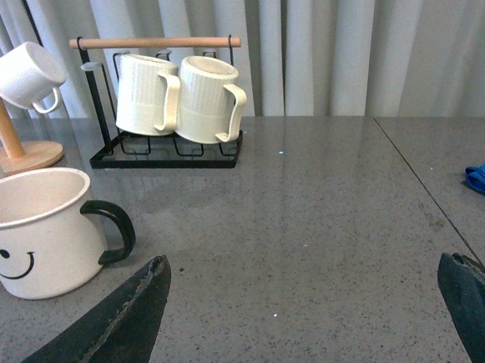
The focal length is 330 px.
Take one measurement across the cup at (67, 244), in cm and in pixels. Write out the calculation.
Actual span ≈ 11.4 cm
Edge pixels: (67, 168), (67, 292)
Span in the image = 292 - 168 = 124 px
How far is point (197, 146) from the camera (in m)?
0.561
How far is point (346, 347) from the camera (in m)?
0.244
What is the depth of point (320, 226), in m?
0.374
